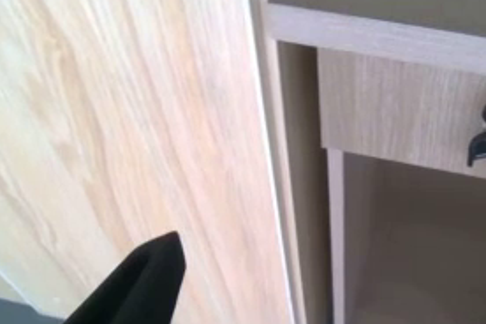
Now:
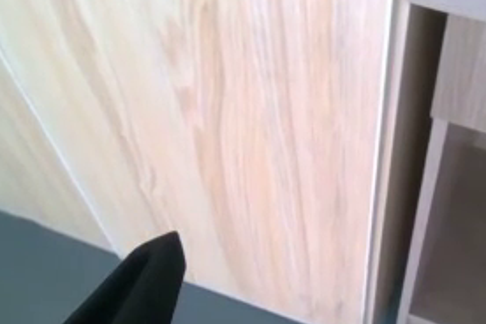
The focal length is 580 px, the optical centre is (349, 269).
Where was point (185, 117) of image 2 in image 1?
[70, 170]
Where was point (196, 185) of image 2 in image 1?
[98, 236]
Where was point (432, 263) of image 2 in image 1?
[364, 278]
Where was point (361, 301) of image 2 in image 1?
out of view
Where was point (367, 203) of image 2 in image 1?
[275, 238]
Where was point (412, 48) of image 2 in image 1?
[290, 81]
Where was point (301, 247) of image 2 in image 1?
[220, 285]
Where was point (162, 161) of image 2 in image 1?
[58, 215]
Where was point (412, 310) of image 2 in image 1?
out of view
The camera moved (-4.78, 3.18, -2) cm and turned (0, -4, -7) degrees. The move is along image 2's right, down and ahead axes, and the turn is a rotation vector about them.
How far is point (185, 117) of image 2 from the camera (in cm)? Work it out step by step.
Match in image 1: (70, 170)
Lens distortion: small
Without the rotation = (70, 170) rotated by (0, 4, 7) degrees = (132, 143)
Parallax in x = 132 - 185 = -53 px
Pixels from centre = 132 - 349 = -217 px
Depth = (focal length × move right - pixels from centre × move ahead) / parallax = (580 × (-4.78) - (-217) × (-2)) / (-53) = (-2772.4 - 434) / (-53) = -3206.4 / (-53) = 60.5 cm
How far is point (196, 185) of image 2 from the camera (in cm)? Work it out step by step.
Match in image 1: (98, 236)
Lens distortion: small
Without the rotation = (98, 236) rotated by (0, 4, 7) degrees = (150, 210)
Parallax in x = 150 - 196 = -46 px
Pixels from centre = 150 - 349 = -199 px
Depth = (focal length × move right - pixels from centre × move ahead) / parallax = (580 × (-4.78) - (-199) × (-2)) / (-46) = (-2772.4 - 398) / (-46) = -3170.4 / (-46) = 68.9 cm
